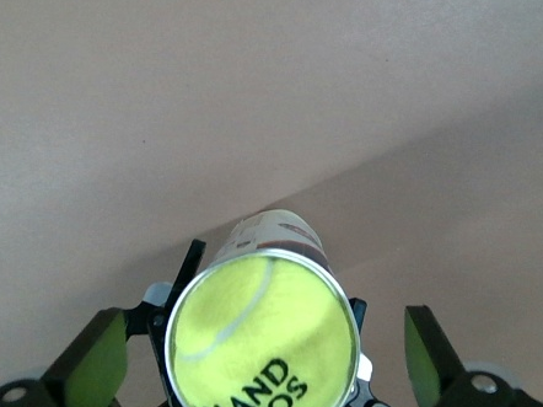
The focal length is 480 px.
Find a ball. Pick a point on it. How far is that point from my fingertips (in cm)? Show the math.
Where the fingertips would meet: at (266, 315), depth: about 16.4 cm
Ball: at (263, 347), depth: about 16.3 cm
Forward = object depth - fingertip depth = 16.3 - 16.4 = -0.1 cm
Right of the fingertips: about -0.1 cm
Down from the fingertips: about 1.1 cm
Distance = sqrt(forward^2 + right^2 + down^2) = sqrt((-0.1)^2 + (-0.1)^2 + 1.1^2) = 1.1 cm
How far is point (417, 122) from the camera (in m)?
0.39
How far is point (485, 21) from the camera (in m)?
0.38
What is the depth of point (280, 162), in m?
0.39
